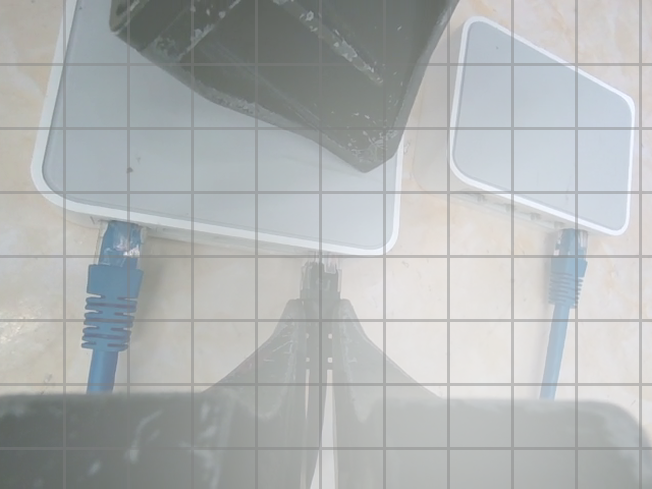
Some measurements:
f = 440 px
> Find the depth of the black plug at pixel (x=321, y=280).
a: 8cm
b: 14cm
b
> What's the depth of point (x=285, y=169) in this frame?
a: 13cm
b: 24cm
a
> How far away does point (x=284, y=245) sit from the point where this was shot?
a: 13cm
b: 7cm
a
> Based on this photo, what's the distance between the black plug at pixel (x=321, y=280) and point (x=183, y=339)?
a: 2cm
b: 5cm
b
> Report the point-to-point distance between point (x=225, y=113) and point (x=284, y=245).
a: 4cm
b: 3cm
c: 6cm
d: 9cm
a
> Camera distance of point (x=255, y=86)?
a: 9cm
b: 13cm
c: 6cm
a
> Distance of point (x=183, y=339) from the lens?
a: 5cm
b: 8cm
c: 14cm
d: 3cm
c
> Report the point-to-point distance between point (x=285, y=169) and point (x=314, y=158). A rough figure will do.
1cm
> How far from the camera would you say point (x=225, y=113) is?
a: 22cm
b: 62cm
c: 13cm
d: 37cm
c
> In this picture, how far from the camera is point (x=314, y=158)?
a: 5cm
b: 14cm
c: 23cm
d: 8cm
b
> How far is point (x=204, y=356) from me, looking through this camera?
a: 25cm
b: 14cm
b
